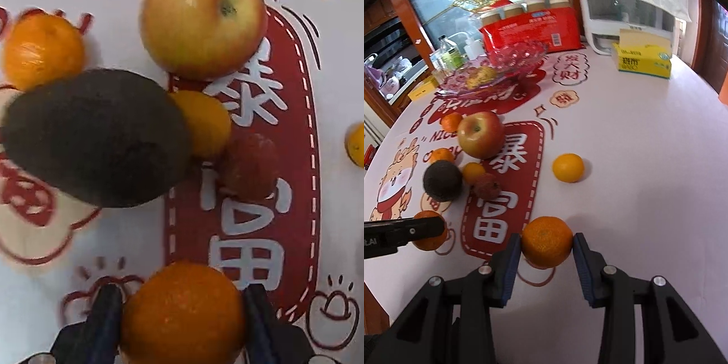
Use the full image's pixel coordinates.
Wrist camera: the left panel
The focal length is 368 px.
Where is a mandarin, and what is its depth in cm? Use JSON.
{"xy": [181, 327], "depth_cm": 9.6}
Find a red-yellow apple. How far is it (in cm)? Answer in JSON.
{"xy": [204, 15], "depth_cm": 14.7}
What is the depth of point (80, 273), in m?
0.164
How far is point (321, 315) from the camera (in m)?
0.196
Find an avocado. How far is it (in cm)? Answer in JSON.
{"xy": [97, 135], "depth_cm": 12.7}
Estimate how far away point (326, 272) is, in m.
0.201
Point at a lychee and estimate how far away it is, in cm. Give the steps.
Location: (249, 166)
Opposite edges: (245, 135), (250, 201)
Span in the image = √((250 - 245)² + (201 - 135)²) = 66 px
True span ≈ 3.2 cm
Depth = focal length × true span / span in the image = 368 × 3.2 / 66 = 17.8 cm
